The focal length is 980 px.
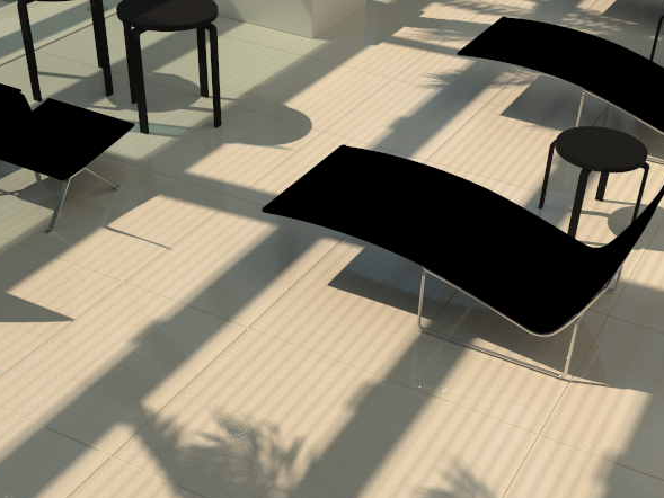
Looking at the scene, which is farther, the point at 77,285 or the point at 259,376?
the point at 77,285

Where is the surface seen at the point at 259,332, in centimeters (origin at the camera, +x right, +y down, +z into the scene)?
(-38, 45, 520)

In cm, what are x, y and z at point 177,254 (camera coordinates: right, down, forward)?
(-90, 4, 583)

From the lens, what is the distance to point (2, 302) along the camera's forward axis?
537 centimetres

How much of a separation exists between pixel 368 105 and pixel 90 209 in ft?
7.96

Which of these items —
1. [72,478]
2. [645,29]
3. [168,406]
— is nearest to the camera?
[72,478]

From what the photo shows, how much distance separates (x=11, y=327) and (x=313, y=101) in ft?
10.8

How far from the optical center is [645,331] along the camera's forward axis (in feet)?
17.4

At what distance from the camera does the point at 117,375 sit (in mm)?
4873

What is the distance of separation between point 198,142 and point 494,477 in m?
3.63

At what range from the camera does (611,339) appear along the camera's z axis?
524 centimetres

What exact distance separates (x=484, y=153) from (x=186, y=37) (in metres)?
3.03

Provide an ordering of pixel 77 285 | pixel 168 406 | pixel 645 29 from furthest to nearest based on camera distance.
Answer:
1. pixel 645 29
2. pixel 77 285
3. pixel 168 406

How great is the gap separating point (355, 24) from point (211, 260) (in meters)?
4.01

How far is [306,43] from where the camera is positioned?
28.5 feet

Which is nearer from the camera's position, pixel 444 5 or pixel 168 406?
pixel 168 406

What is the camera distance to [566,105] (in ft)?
25.6

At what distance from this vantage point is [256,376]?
16.1ft

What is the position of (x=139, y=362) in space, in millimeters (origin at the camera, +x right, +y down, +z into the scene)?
(-974, 576, 4967)

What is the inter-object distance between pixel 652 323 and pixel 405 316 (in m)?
1.37

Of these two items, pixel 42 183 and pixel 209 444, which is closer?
pixel 209 444

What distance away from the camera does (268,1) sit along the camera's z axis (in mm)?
8810

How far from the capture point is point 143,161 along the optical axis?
6778mm
